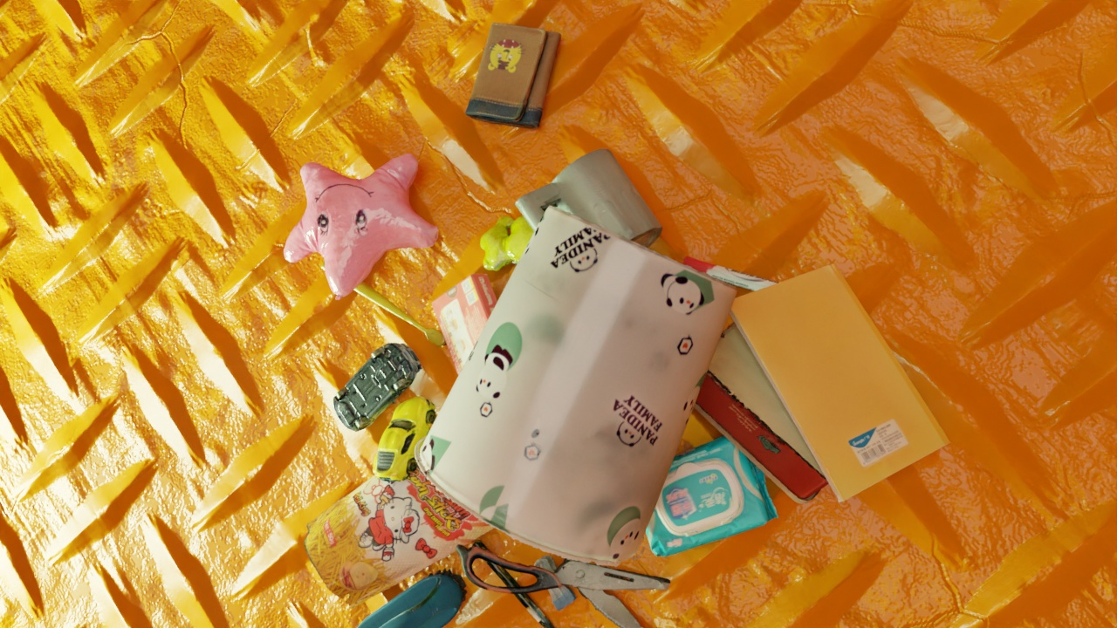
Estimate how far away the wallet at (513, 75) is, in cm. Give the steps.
Edges: (523, 26), (499, 124)
Real size parallel to the image plane ≈ 11.6 cm
Apparent size = √((523 - 499)² + (124 - 26)²) = 101 px
Focal length ≈ 800 px
Depth = focal length × real size / apparent size = 800 × 11.6 / 101 = 91.9 cm
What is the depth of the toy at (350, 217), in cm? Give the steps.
Edges: (286, 239), (437, 239)
Real size parallel to the image plane ≈ 17.4 cm
Apparent size = 437 - 286 = 151 px
Depth = focal length × real size / apparent size = 800 × 17.4 / 151 = 92.2 cm
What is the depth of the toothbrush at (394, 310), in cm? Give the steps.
Edges: (357, 285), (444, 343)
Real size parallel to the image plane ≈ 12.3 cm
Apparent size = √((444 - 357)² + (343 - 285)²) = 105 px
Depth = focal length × real size / apparent size = 800 × 12.3 / 105 = 93.7 cm
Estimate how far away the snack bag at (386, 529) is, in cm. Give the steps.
Edges: (328, 589), (467, 509)
Real size parallel to the image plane ≈ 17.6 cm
Apparent size = √((467 - 328)² + (589 - 509)²) = 160 px
Depth = focal length × real size / apparent size = 800 × 17.6 / 160 = 88.0 cm
